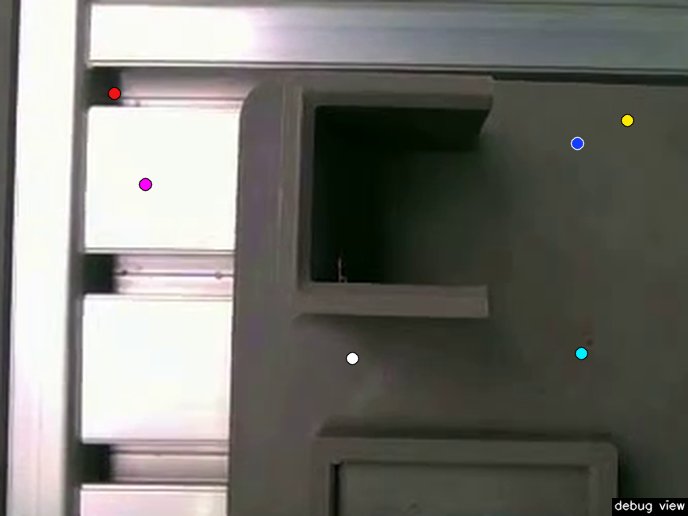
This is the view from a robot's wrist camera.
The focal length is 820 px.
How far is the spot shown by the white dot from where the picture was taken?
Looks like 16.8 centimeters.
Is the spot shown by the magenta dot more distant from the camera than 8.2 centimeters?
Yes.
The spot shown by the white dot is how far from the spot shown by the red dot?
Somewhere around 7.8 centimeters.
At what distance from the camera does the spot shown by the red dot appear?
18.3 centimeters, roughly.
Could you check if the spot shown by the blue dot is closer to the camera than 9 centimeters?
No.
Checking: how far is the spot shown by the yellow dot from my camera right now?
Estimated at 16.6 centimeters.
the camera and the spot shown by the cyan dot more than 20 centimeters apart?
No.
